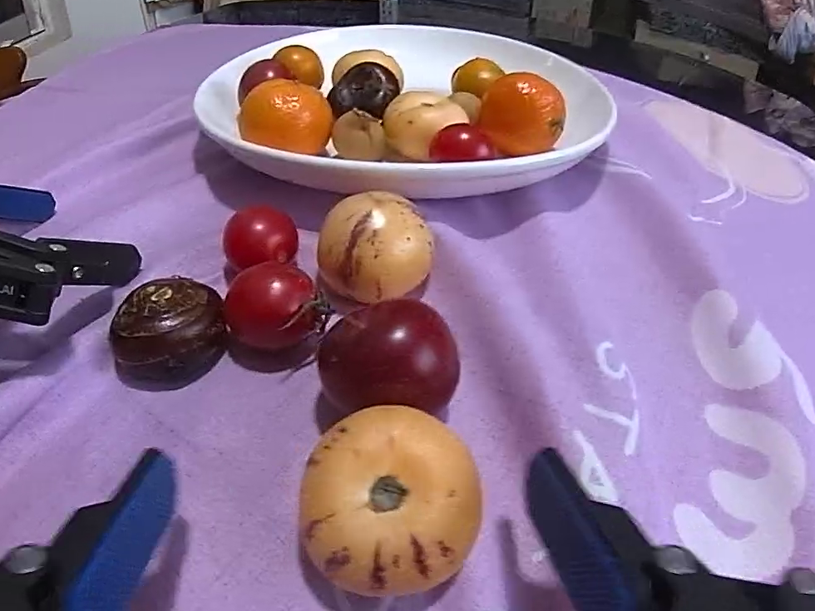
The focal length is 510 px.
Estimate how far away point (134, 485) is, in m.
0.09
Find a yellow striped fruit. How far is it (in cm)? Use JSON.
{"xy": [391, 499], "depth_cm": 10.7}
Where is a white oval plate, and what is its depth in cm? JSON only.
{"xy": [407, 183], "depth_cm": 21.0}
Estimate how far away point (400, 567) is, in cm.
10.3
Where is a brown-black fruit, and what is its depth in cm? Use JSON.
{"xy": [166, 328], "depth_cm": 16.7}
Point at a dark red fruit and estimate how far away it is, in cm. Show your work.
Position in the image: (388, 357)
Edges: (317, 354), (459, 357)
Span in pixels = √((459 - 317)² + (357 - 354)²) = 142 px
Physical span ≈ 4.1 cm
Depth = focal length · physical span / span in pixels = 510 · 4.1 / 142 = 14.7 cm
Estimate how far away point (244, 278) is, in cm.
17.4
